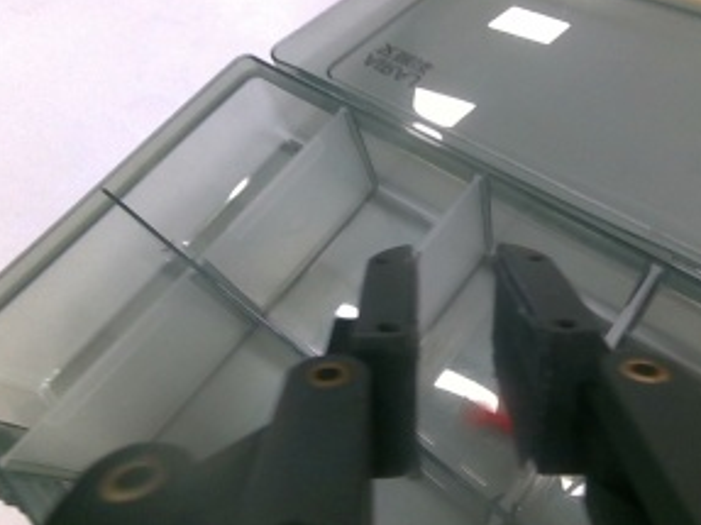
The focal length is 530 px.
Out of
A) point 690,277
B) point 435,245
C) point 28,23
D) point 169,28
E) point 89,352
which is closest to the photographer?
point 690,277

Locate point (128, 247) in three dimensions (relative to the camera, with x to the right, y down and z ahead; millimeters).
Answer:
(-74, -5, 187)

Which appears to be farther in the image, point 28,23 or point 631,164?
point 28,23

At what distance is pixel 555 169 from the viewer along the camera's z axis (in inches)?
6.87

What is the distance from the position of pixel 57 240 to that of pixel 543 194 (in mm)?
142

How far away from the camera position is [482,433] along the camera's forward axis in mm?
144

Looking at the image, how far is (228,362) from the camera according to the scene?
6.92 inches

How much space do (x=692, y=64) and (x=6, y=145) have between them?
0.959ft

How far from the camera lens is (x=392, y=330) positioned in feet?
0.26

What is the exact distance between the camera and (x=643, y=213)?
15.9 centimetres

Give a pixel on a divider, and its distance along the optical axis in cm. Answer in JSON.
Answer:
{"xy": [448, 242], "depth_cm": 14.0}

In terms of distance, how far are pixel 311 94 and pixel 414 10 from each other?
0.294 feet

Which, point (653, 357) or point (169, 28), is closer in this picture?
point (653, 357)

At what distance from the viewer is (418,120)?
20.0 cm

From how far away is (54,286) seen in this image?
173 millimetres

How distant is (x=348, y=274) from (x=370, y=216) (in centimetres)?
2.3

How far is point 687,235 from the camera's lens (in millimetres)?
152

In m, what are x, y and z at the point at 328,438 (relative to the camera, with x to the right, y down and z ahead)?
(-0.002, 0.020, 0.061)
